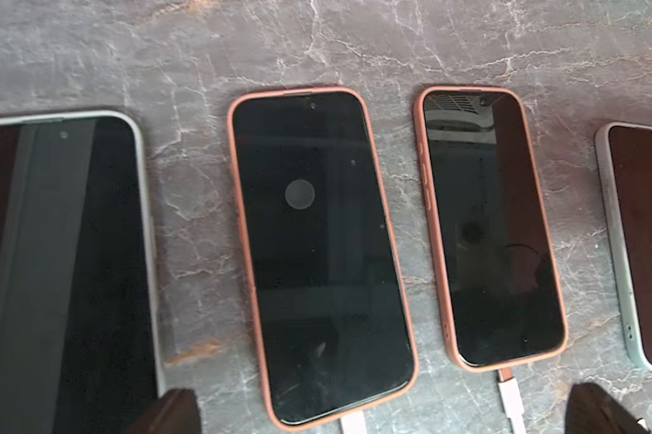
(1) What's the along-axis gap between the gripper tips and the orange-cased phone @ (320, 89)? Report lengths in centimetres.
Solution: 16.3 centimetres
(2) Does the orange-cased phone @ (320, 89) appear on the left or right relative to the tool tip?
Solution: Left
